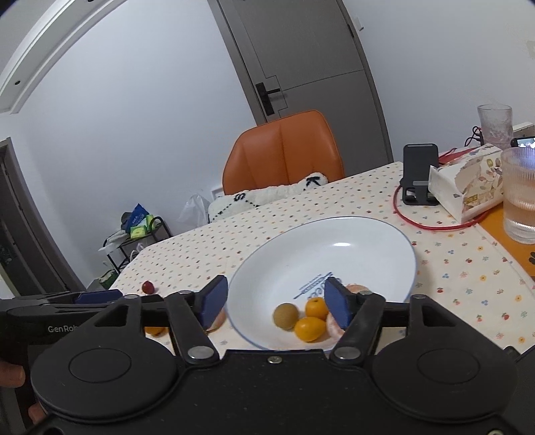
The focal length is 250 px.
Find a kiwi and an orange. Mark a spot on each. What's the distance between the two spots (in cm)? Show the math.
Kiwi: pixel (287, 313), depth ~ 23.0 cm
Orange: pixel (309, 328), depth ~ 20.7 cm
Difference across the image ~ 2.0 cm
Depth difference = 23.0 - 20.7 = 2.3 cm
Total distance = sqrt(difference across the image**2 + depth difference**2) = sqrt(2.0**2 + 2.3**2) = 3.0 cm
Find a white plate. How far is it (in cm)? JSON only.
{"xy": [364, 251], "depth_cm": 28.5}
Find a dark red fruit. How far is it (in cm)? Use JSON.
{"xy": [147, 287], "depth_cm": 39.6}
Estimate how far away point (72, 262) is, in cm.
209.3
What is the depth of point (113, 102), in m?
1.518
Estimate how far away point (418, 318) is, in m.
0.067
